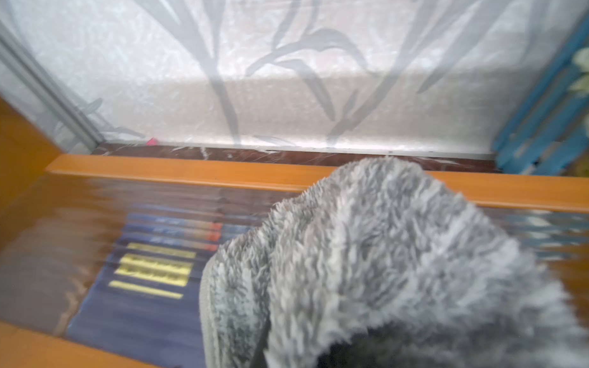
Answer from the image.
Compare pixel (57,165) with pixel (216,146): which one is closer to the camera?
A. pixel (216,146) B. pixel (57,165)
B.
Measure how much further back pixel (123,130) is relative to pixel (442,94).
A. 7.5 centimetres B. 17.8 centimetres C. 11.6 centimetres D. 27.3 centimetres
B.
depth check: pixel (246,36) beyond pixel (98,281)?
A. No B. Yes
B.
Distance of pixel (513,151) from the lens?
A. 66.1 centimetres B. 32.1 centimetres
B.
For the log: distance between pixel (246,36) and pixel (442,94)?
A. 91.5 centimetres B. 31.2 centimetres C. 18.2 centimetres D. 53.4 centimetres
B.
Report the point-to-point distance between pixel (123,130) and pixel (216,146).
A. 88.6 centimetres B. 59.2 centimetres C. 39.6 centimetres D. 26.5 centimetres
D.
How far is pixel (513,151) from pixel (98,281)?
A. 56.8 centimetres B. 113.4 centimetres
A.
